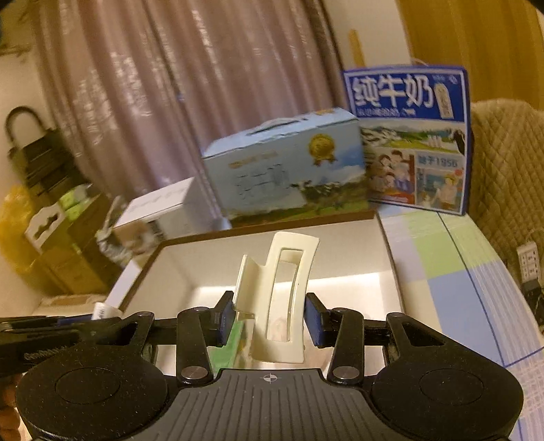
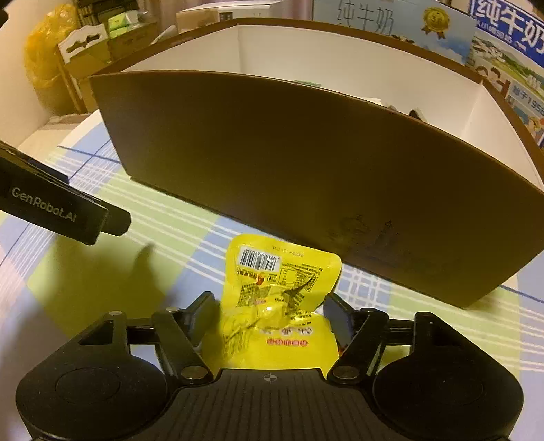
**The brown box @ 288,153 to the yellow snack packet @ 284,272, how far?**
About 6.7 centimetres

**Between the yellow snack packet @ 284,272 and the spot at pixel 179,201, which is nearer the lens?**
The yellow snack packet @ 284,272

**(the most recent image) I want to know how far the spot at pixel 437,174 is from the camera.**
About 9.8 centimetres

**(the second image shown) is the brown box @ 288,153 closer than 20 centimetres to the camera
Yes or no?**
Yes

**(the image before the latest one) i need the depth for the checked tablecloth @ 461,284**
About 30.2 centimetres

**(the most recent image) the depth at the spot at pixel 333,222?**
About 15.5 centimetres

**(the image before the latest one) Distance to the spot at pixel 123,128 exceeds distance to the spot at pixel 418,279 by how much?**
About 101.6 centimetres

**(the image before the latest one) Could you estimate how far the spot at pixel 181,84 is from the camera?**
About 118.3 centimetres

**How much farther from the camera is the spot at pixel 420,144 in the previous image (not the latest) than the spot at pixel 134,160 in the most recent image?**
18.8 centimetres

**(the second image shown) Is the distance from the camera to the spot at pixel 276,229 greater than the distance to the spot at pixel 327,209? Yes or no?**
Yes

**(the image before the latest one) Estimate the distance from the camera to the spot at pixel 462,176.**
About 37.3 centimetres

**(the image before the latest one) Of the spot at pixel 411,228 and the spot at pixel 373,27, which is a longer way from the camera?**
The spot at pixel 373,27

